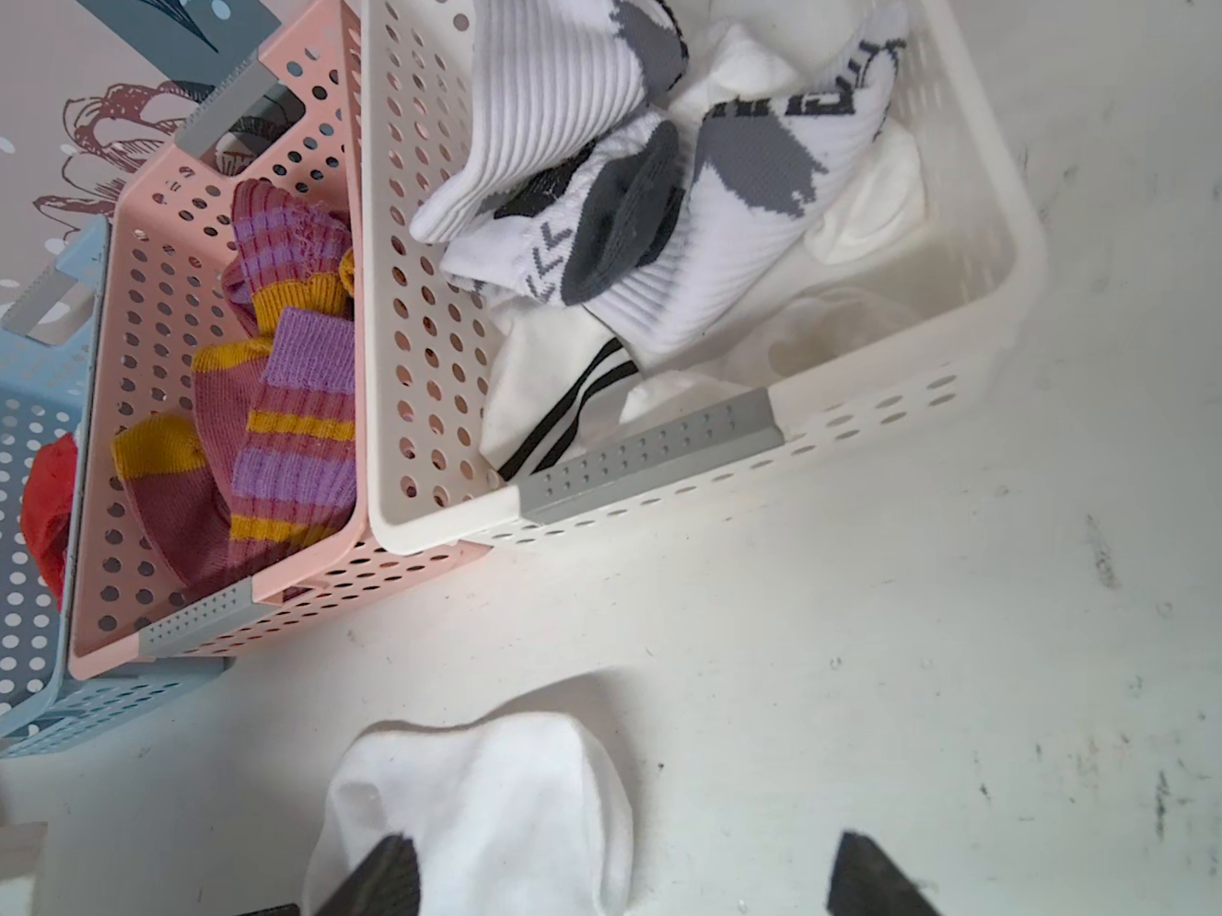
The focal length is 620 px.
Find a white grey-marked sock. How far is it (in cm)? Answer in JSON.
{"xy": [778, 153], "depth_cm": 19.1}
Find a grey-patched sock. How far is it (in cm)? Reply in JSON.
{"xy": [588, 217], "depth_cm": 23.5}
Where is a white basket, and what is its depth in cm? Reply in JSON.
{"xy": [416, 75], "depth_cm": 31.0}
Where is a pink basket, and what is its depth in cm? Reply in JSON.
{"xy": [158, 318], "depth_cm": 39.2}
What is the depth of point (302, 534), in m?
0.31
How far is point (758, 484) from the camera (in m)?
0.24
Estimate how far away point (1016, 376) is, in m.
0.21
